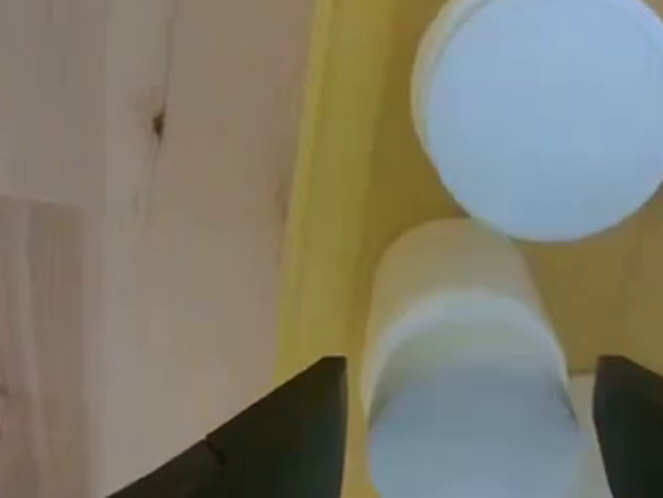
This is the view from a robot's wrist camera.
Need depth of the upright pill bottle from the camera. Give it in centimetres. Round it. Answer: 11 cm.
